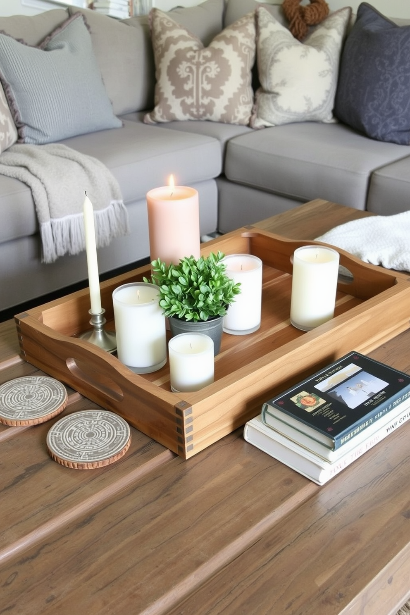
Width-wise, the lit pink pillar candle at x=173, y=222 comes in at 0.08 metres.
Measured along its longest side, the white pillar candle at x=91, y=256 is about 0.18 metres.
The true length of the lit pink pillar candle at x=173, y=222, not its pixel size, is 0.14 metres.
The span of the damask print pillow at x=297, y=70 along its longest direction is 0.40 metres.
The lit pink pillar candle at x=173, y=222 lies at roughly 1.49 metres from the camera.
